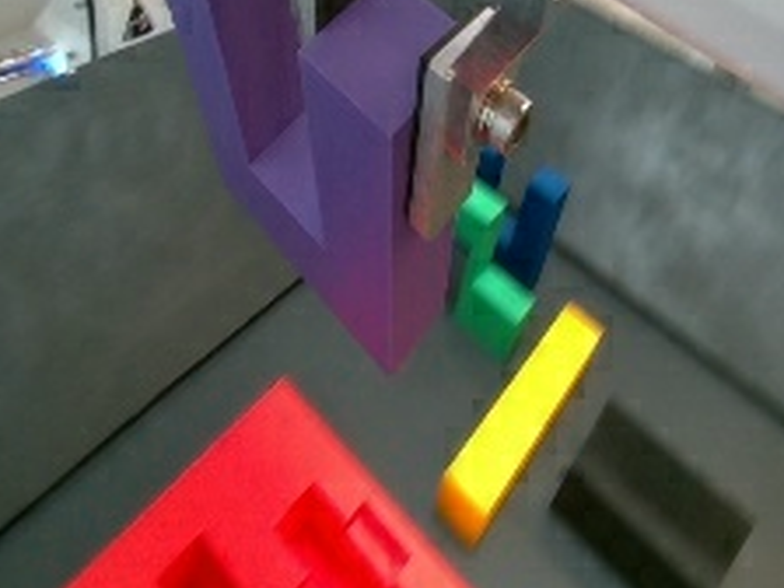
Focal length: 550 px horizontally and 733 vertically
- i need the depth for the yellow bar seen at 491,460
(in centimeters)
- 41.4 cm or so.
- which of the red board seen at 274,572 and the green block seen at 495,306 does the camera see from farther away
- The green block is the farther one.
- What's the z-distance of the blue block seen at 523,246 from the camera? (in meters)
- 0.547 m.
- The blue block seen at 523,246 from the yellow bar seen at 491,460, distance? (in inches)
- ~7.6 in
